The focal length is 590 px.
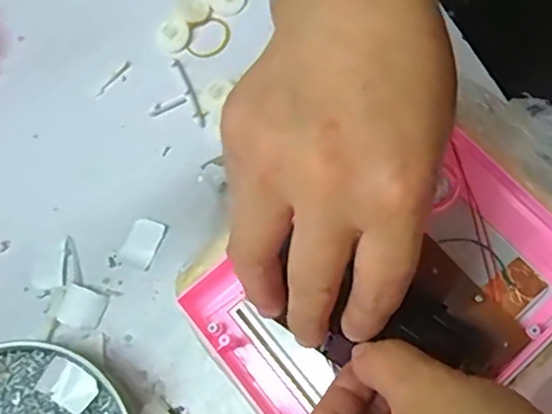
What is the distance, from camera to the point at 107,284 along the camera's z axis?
35.7 centimetres

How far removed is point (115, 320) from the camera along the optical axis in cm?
35.0

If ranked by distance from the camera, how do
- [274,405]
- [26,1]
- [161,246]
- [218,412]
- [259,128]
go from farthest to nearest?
1. [26,1]
2. [161,246]
3. [218,412]
4. [274,405]
5. [259,128]

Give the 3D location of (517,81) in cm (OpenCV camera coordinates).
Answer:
(18.3, -9.6, 41.8)

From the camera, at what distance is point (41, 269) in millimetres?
370

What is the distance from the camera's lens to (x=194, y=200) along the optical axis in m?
0.359

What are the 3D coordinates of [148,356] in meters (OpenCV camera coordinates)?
(-0.068, 0.082, 0.340)

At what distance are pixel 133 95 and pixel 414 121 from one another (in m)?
0.248

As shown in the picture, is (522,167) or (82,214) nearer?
(522,167)

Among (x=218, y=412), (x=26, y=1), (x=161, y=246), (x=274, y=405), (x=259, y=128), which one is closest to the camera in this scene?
(x=259, y=128)

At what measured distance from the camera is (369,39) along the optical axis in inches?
7.61

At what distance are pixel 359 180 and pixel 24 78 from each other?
316 mm

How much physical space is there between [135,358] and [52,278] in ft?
0.235

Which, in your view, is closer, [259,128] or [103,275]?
[259,128]

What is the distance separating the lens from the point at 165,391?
33.0cm

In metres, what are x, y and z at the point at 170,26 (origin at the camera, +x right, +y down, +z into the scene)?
(-0.065, -0.116, 0.391)

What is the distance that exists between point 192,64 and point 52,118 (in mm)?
96

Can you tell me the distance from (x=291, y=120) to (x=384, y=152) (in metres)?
0.032

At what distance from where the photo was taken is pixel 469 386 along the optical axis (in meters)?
0.177

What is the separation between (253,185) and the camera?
0.661 ft

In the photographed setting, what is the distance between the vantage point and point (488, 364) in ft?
0.820

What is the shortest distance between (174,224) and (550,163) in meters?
0.214

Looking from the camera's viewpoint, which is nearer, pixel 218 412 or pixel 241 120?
pixel 241 120
